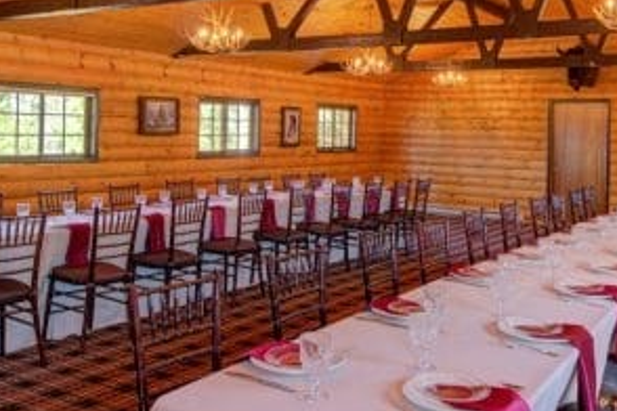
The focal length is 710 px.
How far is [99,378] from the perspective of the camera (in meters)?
4.63

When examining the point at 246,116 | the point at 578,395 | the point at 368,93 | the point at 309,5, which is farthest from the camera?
the point at 368,93

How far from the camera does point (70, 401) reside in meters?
4.26

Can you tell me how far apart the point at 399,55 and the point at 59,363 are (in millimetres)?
7638

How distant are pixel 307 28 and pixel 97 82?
3215 millimetres

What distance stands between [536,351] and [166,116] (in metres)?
7.70

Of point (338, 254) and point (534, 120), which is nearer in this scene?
point (338, 254)

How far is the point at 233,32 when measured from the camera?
7.57 metres

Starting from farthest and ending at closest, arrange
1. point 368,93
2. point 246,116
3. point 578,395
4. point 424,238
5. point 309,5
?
point 368,93 > point 246,116 > point 309,5 > point 424,238 > point 578,395

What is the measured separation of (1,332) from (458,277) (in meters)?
3.10

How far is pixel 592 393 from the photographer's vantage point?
2.65m

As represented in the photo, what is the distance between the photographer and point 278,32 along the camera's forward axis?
8.77 metres

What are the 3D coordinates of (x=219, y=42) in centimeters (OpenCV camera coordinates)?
(-94, -175, 743)

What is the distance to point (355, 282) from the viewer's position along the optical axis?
731 cm

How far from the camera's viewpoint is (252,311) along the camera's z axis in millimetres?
6140

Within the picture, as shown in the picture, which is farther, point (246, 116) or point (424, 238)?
point (246, 116)

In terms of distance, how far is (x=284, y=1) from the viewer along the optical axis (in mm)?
9322

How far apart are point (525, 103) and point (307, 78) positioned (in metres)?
4.07

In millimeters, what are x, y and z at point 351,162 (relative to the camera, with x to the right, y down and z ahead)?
(851, -883, 13706)

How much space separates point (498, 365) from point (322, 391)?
67cm

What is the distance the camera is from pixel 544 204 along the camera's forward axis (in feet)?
24.6

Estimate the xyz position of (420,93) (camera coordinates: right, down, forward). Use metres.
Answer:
(2.26, -2.28, 13.91)

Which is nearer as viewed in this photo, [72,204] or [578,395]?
[578,395]
